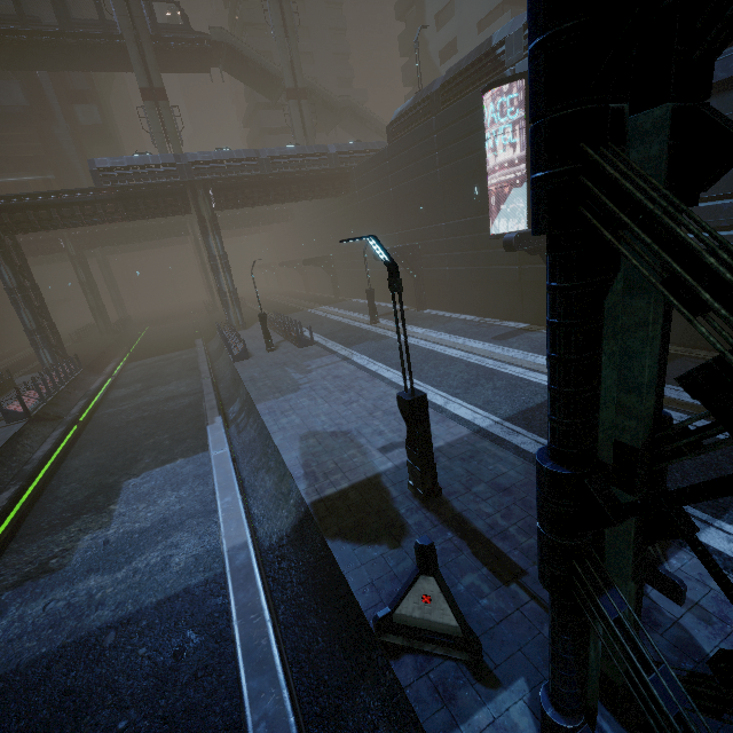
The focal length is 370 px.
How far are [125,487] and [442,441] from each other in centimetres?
1106

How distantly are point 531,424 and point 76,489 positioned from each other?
1565 centimetres

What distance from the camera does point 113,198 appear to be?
26328 millimetres

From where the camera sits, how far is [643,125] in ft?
8.00

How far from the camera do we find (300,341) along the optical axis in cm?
2291

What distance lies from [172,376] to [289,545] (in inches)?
843

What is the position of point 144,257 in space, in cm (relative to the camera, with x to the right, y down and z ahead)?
(-4562, -2251, 7544)

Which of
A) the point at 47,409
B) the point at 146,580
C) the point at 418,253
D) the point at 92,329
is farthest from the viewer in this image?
the point at 92,329

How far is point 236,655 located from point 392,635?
2.62 m

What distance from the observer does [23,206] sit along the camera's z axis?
24359mm

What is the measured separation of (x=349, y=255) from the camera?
38.2 metres

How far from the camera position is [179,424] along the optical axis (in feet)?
57.1

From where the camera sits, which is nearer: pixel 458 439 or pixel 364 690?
pixel 364 690

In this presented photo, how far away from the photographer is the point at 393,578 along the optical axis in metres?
6.38

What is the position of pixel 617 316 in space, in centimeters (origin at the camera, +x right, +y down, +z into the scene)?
(173, -34, 253)

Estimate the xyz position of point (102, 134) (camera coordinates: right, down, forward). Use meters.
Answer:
(-34.26, -30.10, 47.56)

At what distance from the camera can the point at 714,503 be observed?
6781 mm

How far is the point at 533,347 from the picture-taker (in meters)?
16.3

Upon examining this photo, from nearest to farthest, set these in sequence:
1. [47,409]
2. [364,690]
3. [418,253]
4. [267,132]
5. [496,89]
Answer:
[364,690] → [496,89] → [47,409] → [418,253] → [267,132]

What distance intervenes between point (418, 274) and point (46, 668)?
2564cm

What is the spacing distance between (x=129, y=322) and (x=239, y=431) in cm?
4725

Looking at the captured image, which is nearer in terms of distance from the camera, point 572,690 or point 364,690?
point 572,690

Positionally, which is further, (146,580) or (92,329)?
(92,329)
